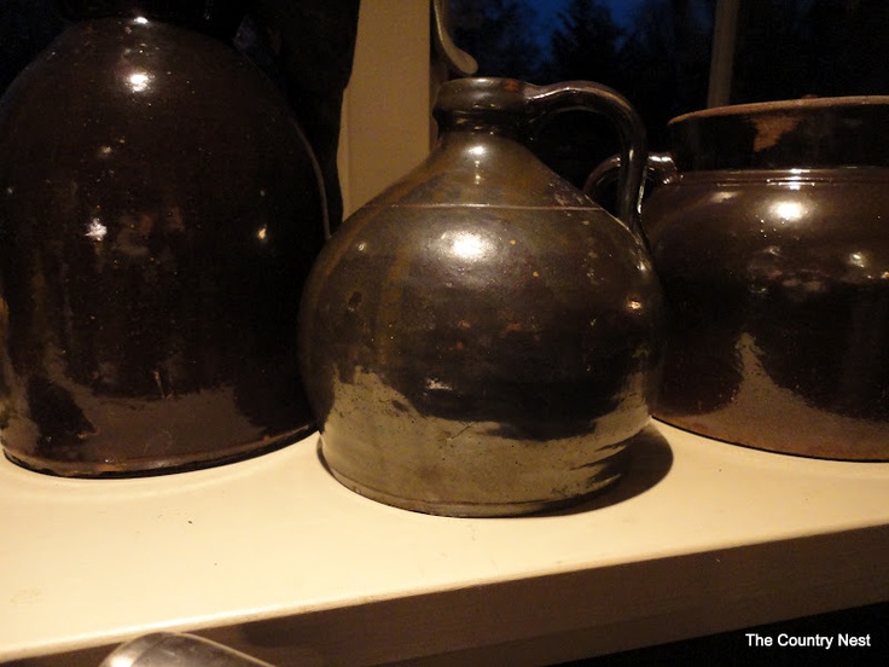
Input: Tell me the width of the dark brown glazed jug at column 486, row 318 in the real world.
Output: My estimate is 15.8 centimetres.
Input: length the jug base at column 495, row 504 please
Output: My estimate is 13.2 centimetres.
Input: Roughly how far is the jug base at column 495, row 504 from the jug handle at column 622, row 126 in the actual scene?
Output: It comes to 19.9 centimetres.
Input: What is the real-world size of the jug handle at column 622, row 126 at its longest?
Output: Somewhere around 9.1 centimetres.
Input: I want to know how far the dark brown glazed jug at column 486, row 318 is from the camera.
Output: I'd estimate 39.3 centimetres.
